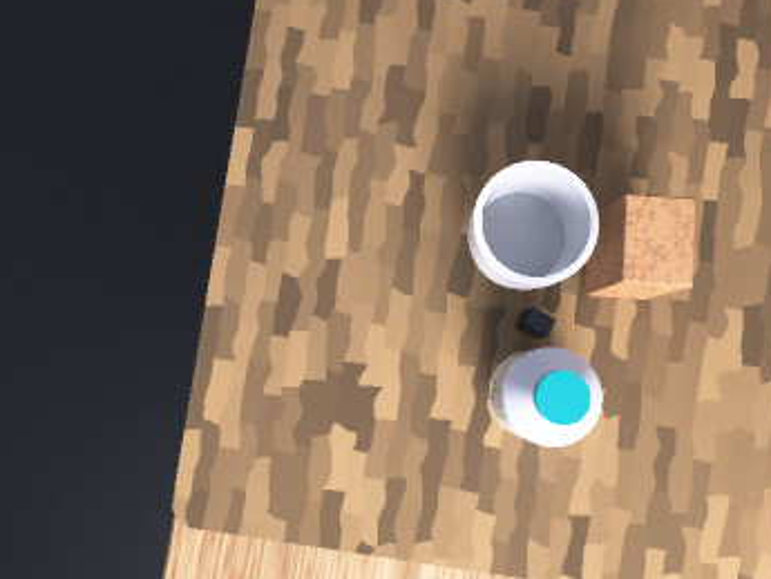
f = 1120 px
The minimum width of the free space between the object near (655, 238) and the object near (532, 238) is 0.8 cm.
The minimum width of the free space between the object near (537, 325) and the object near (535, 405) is 0.7 cm.
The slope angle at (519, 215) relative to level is 0°.
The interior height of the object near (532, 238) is 7.2 cm.
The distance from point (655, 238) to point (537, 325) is 9.5 cm.
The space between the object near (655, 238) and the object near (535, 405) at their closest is 4.5 cm.
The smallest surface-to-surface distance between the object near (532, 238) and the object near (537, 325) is 1.2 cm.
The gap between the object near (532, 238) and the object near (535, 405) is 3.7 cm.
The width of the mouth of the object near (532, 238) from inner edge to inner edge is 6.6 cm.
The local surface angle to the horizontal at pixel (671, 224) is 0°.
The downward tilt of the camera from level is 86°.
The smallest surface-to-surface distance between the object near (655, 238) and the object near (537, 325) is 3.3 cm.
